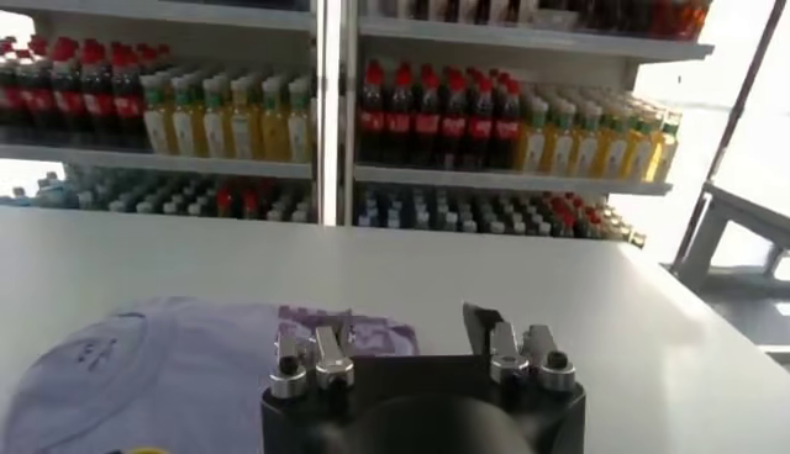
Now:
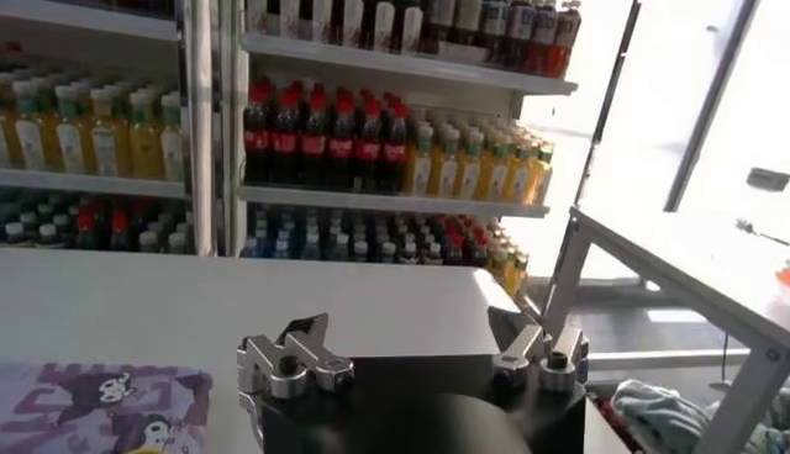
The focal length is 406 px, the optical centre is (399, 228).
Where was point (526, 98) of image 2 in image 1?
[642, 67]
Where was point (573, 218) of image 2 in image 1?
[706, 195]
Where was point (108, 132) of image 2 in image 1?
[243, 119]
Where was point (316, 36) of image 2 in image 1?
[432, 15]
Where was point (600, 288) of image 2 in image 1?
[717, 276]
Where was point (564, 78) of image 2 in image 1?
[698, 40]
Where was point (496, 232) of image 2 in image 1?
[606, 212]
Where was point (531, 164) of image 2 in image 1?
[654, 138]
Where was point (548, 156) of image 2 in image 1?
[674, 128]
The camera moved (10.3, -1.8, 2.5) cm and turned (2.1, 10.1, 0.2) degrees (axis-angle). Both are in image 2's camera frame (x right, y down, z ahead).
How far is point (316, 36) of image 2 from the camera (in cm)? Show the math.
Match in image 1: (432, 15)
Lens distortion: small
Without the rotation = (432, 15) rotated by (-2.1, -10.1, -0.2) degrees = (360, 33)
Shift in x = 360 - 316 = 44 px
Pixels from centre = 360 - 399 = -39 px
Depth = (focal length * move right - pixels from centre * move ahead) / shift = (406 * 10.3 - (-39) * 2.5) / 44 = (4181.8 - (-97.5)) / 44 = 4279.3 / 44 = 97.3 cm
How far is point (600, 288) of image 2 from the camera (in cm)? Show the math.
Match in image 1: (717, 276)
Lens distortion: small
Without the rotation = (717, 276) rotated by (-2.1, -10.1, -0.2) degrees = (616, 284)
Shift in x = 616 - 600 = 16 px
Pixels from centre = 616 - 399 = 217 px
Depth = (focal length * move right - pixels from centre * move ahead) / shift = (406 * 10.3 - 217 * 2.5) / 16 = (4181.8 - 542.5) / 16 = 3639.3 / 16 = 227.5 cm
